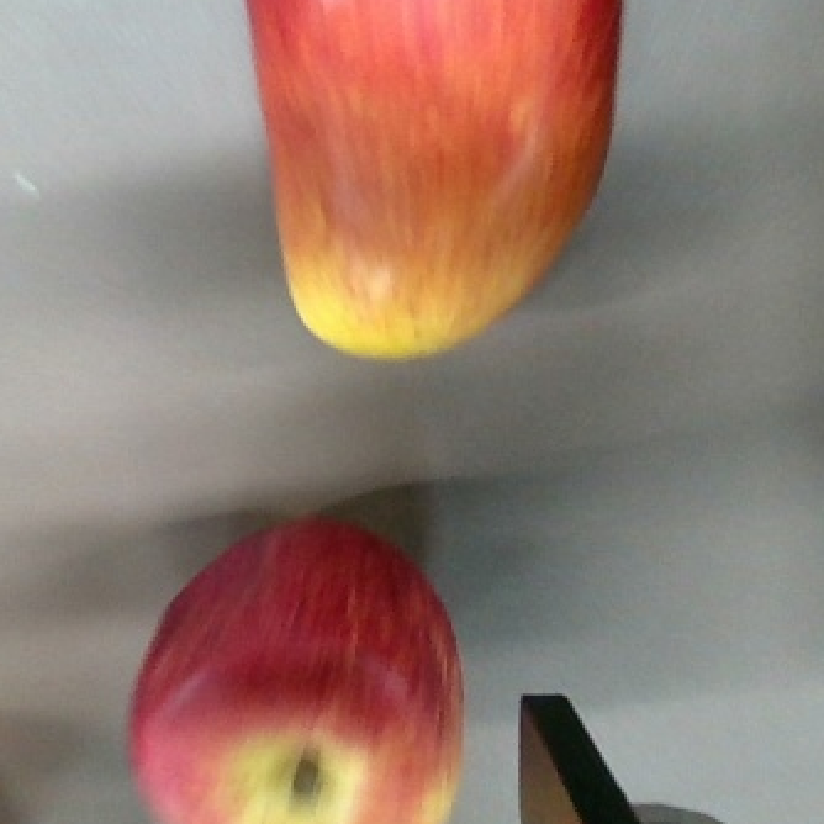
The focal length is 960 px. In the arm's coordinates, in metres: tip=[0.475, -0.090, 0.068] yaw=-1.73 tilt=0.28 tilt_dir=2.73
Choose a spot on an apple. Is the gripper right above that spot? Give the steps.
Apple: at (299, 711)
Where the gripper would land: (250, 680)
Offset right in the picture: about 0.009 m
Offset up in the picture: about -0.005 m
Picture right, in the arm's axes = (cos(yaw), sin(yaw)) = (cos(-1.73), sin(-1.73)) = (-0.159, -0.987)
Picture up, in the arm's axes = (-sin(yaw), cos(yaw)) = (0.987, -0.159)
Move = offset right * picture right + offset up * picture up = 0.009 * (-0.159, -0.987) + (-0.005) * (0.987, -0.159) = (-0.006, -0.008) m
Goal = tip + move = (0.475, -0.090) + (-0.006, -0.008) = (0.469, -0.098) m
Distance to move = sqrt((-0.006)^2 + (-0.008)^2) = 0.010 m
Lined up (within 0.02 m)? 0.010 < 0.02, so yes
